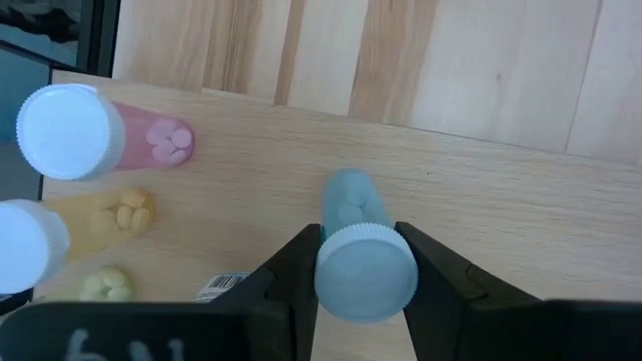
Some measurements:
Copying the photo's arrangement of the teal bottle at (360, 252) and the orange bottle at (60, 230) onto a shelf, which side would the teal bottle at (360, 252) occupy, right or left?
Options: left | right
right
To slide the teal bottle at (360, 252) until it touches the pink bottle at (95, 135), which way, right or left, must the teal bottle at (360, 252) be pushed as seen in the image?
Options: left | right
left
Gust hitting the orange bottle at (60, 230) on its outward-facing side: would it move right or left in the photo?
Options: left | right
right
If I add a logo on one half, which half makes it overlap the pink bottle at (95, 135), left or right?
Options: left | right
left
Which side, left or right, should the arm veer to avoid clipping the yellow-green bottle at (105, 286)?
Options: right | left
right
